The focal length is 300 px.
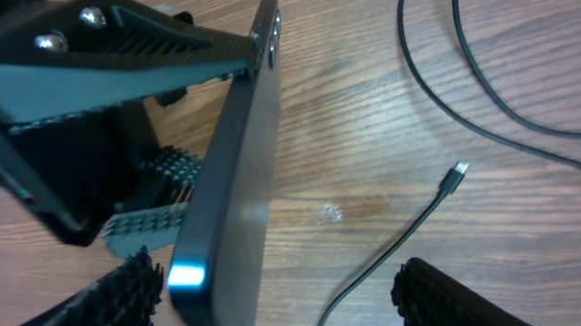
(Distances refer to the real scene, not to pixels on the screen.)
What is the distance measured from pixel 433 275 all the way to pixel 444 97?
0.741 ft

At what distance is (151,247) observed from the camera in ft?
0.49

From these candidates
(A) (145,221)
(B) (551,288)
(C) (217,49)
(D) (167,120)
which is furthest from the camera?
(D) (167,120)

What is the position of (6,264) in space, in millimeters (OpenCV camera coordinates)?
(-411, 148, 429)

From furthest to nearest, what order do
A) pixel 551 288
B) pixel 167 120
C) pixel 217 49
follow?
pixel 167 120 → pixel 551 288 → pixel 217 49

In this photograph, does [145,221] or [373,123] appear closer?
[145,221]

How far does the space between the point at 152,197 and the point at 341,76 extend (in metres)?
0.21

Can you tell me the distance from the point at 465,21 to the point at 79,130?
29.6cm

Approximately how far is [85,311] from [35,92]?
0.211 ft

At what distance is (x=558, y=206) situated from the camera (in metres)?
0.24

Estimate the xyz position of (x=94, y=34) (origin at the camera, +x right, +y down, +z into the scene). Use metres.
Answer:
(-0.069, -0.045, 0.104)

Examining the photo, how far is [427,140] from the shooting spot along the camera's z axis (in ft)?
0.88

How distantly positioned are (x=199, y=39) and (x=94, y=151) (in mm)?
78

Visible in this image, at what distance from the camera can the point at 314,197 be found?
296mm

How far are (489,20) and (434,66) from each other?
0.184 feet

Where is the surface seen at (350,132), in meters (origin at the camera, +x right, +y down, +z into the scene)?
(0.056, -0.029, 0.288)

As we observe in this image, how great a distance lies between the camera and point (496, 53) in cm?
25.4

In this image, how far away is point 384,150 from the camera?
27.9 cm

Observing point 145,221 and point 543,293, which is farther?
point 543,293

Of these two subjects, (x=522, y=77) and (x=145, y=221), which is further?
(x=522, y=77)

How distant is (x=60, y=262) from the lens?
397mm

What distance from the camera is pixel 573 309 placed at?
23.4 centimetres

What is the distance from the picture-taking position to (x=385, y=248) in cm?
27.6
